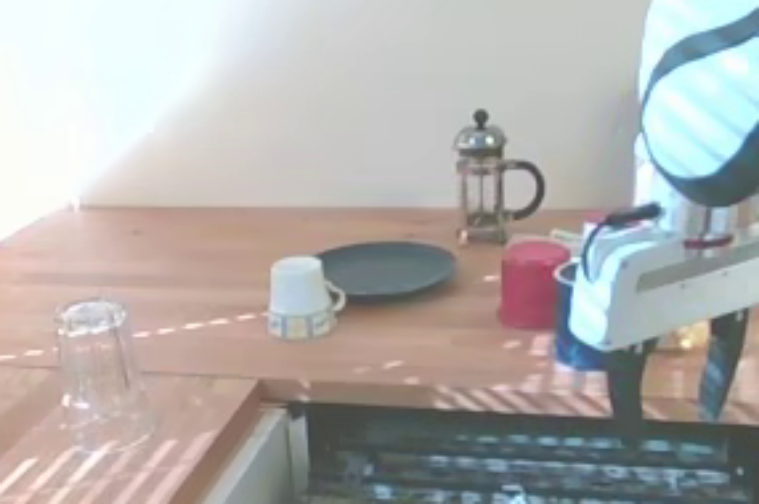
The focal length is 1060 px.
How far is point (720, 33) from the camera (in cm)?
58.4
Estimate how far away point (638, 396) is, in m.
0.79
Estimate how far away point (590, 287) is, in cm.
73.8
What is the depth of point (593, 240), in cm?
72.6
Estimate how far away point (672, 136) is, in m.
0.60
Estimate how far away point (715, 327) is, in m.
0.83
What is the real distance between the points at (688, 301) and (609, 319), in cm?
7.7
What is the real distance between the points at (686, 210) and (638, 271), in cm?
5.2
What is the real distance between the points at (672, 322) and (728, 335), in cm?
7.6
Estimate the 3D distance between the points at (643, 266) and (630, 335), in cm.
5.1
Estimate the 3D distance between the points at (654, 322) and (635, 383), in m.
0.05
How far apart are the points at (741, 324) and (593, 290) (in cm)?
16.4
